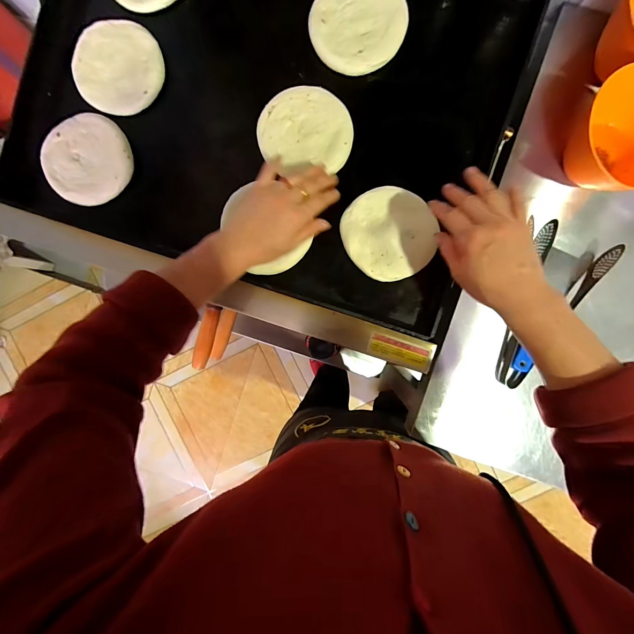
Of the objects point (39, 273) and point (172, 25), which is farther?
point (39, 273)

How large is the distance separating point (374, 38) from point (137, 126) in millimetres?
354

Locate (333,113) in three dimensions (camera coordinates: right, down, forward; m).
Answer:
(0.023, -0.278, 0.422)

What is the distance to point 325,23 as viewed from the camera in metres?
0.416

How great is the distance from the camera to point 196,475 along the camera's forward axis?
54.38 inches

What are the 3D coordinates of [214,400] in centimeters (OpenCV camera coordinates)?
(-43.7, 35.9, 132.1)

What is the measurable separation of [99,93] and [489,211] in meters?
0.548

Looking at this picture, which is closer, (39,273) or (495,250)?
(495,250)

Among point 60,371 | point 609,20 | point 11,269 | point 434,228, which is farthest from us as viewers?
point 11,269

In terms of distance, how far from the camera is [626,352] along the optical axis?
0.533 meters

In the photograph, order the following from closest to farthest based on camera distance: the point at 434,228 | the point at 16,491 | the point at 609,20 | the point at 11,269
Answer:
the point at 16,491, the point at 434,228, the point at 609,20, the point at 11,269

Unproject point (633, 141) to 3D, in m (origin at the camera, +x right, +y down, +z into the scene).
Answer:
(0.487, -0.270, 0.474)

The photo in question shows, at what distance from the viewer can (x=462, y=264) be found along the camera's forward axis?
1.068 ft

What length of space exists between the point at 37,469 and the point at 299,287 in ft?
1.086

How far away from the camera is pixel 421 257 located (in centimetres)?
41.7

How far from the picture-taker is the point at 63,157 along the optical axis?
0.448 m

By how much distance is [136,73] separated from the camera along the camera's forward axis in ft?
1.420

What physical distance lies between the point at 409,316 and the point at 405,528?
29.3cm

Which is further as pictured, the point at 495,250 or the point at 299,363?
the point at 299,363

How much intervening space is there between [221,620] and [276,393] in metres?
1.205

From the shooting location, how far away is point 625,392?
0.917 ft

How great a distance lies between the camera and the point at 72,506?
0.624ft

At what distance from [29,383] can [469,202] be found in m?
0.437
